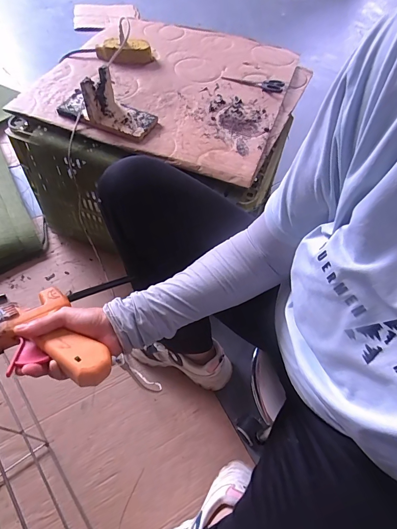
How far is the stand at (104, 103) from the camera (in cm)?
66.9
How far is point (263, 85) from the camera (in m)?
0.79
